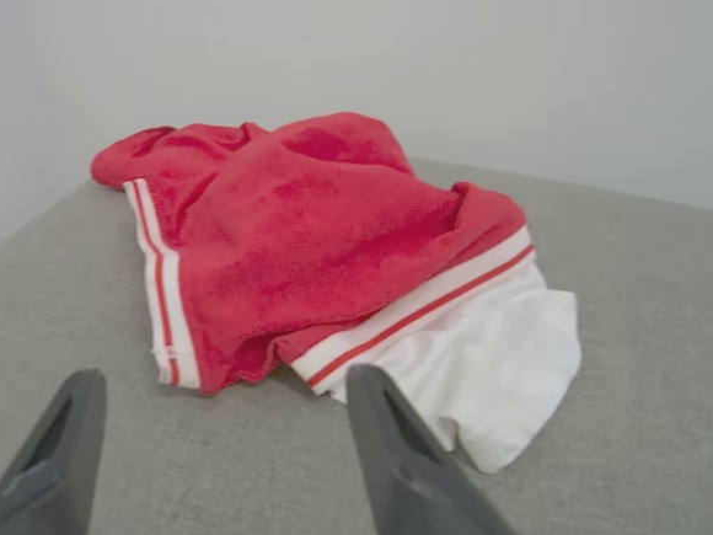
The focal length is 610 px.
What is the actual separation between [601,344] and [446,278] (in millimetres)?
82

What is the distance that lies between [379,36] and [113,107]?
329mm

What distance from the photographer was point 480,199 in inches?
11.74

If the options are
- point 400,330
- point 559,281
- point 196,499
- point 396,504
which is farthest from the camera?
point 559,281

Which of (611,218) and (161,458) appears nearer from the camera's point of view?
(161,458)

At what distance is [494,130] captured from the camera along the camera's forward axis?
65.7cm

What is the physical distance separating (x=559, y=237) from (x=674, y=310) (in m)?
0.081

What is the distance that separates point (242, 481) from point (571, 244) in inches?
10.35

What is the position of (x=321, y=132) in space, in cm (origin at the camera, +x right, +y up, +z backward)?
(-1.8, 6.8, -31.2)

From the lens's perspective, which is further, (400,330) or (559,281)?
(559,281)

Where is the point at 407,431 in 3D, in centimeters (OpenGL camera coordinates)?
(0.7, -2.4, -9.1)

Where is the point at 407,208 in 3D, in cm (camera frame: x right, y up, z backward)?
(2.1, 2.6, -28.3)

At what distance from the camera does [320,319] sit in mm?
262

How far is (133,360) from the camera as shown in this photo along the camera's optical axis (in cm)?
26.4

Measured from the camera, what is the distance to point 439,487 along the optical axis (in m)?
0.079

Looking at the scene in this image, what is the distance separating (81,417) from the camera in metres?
0.085

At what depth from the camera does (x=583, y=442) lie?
0.860 feet

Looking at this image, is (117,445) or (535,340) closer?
(117,445)

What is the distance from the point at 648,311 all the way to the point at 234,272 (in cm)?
22.0

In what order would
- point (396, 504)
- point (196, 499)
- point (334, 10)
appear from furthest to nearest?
point (334, 10), point (196, 499), point (396, 504)

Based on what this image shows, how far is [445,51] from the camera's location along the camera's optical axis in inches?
24.60

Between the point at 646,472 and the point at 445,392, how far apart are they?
0.259 ft

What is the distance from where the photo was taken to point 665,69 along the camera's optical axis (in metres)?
0.614
